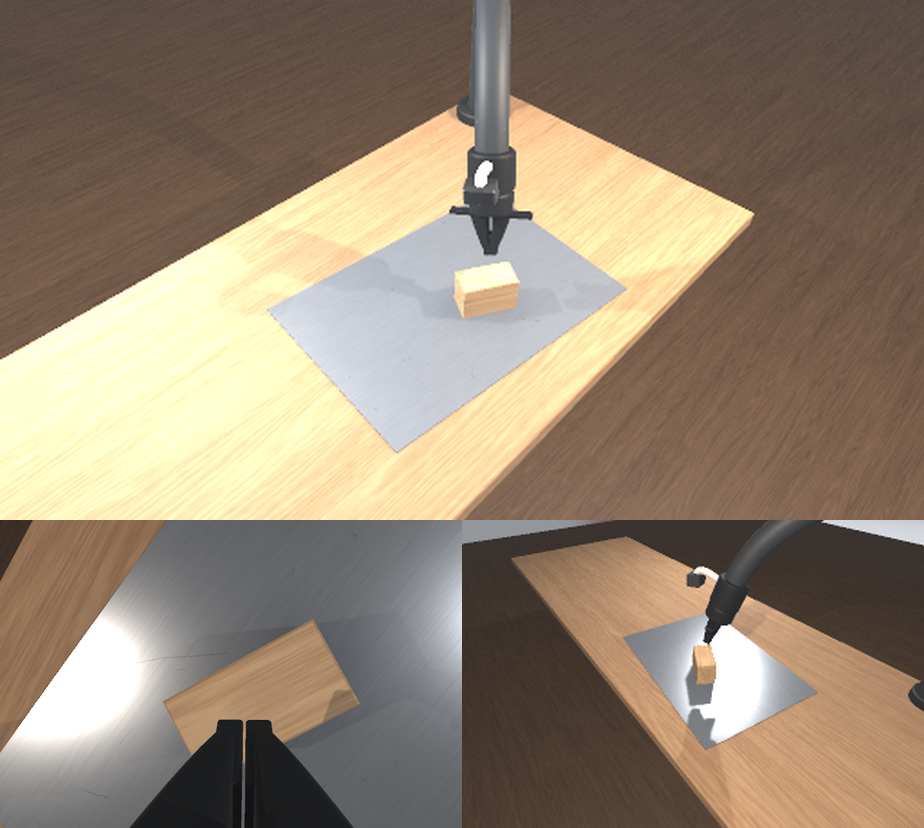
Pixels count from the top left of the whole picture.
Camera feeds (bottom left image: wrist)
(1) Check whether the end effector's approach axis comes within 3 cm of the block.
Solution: yes
